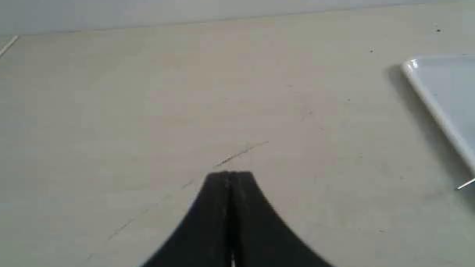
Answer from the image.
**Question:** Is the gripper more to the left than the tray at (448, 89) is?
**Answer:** yes

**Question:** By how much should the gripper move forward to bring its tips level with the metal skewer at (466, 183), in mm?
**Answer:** 186 mm

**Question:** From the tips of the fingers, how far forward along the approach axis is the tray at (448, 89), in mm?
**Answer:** 321 mm

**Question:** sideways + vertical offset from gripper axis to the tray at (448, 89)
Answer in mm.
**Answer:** right: 257 mm; down: 75 mm

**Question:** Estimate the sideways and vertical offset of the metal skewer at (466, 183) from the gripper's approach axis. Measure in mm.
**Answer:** right: 206 mm; down: 114 mm

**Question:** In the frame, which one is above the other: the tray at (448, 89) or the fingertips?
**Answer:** the tray at (448, 89)

